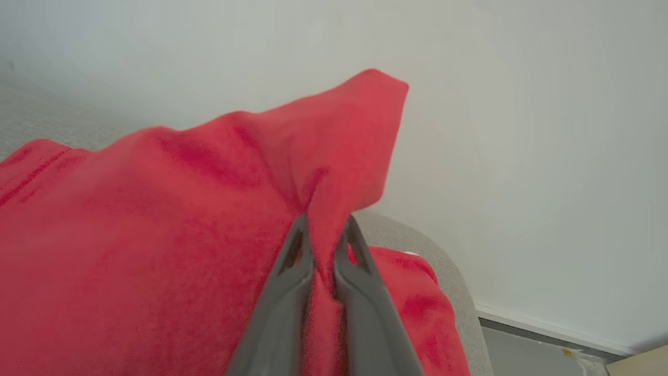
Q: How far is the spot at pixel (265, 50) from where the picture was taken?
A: 13.8 in
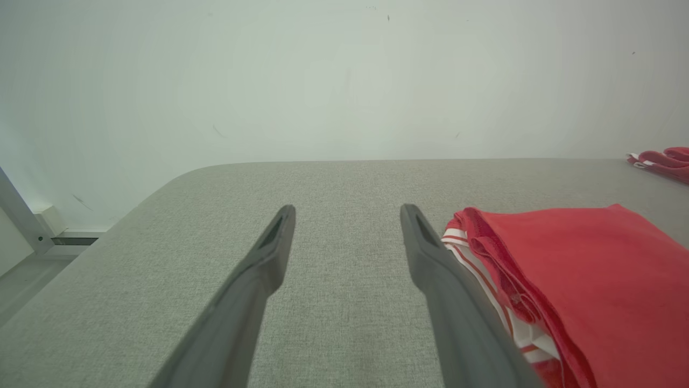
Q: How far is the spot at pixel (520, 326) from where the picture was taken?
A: 7.9 in
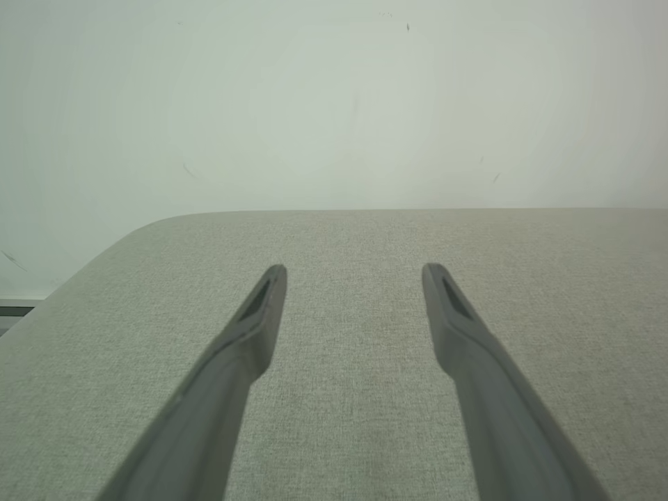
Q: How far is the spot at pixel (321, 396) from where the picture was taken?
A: 8.7 in
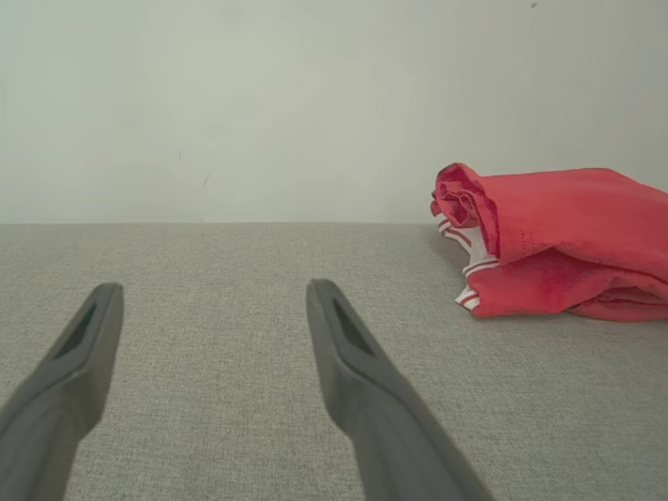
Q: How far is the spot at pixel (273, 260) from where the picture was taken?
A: 15.3 in
